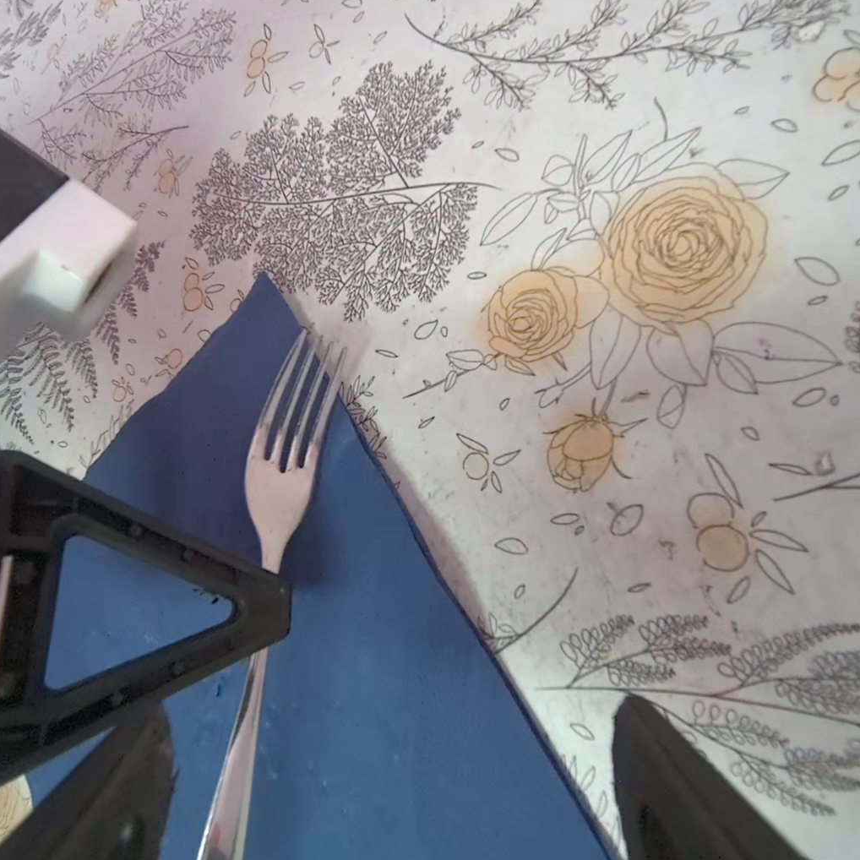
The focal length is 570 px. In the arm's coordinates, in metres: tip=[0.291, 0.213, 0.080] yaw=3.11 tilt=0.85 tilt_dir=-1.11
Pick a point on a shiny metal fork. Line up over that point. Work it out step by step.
Shiny metal fork: pixel (292, 433)
Going straight down, the gripper lands at: (504, 671)
Offset right in the picture ≈ -0.068 m
Offset up in the picture ≈ 0.066 m
Picture right, in the arm's axes = (cos(yaw), sin(yaw)) = (cos(3.11), sin(3.11)) = (-1.000, 0.032)
Picture up, in the arm's axes = (-sin(yaw), cos(yaw)) = (-0.032, -1.000)
Move = offset right · picture right + offset up · picture up = -0.068 · (-1.000, 0.032) + 0.066 · (-0.032, -1.000) = (0.066, -0.068) m
Target = tip + move = (0.291, 0.213) + (0.066, -0.068) = (0.357, 0.145) m
Length of the move = √(0.066² + (-0.068)²) = 0.095 m
Lined up before the move (within 0.02 m)? 0.095 ≥ 0.02, so no
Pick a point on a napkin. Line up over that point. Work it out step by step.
Napkin: pixel (381, 750)
Going straight down, the gripper lands at: (504, 671)
Offset right in the picture ≈ -0.037 m
Offset up in the picture ≈ -0.022 m
Picture right, in the arm's axes = (cos(yaw), sin(yaw)) = (cos(3.11), sin(3.11)) = (-1.000, 0.032)
Picture up, in the arm's axes = (-sin(yaw), cos(yaw)) = (-0.032, -1.000)
Move = offset right · picture right + offset up · picture up = -0.037 · (-1.000, 0.032) + (-0.022) · (-0.032, -1.000) = (0.038, 0.021) m
Target = tip + move = (0.291, 0.213) + (0.038, 0.021) = (0.329, 0.234) m
Length of the move = √(0.038² + 0.021²) = 0.043 m
Lined up before the move (within 0.02 m)? 0.043 ≥ 0.02, so no
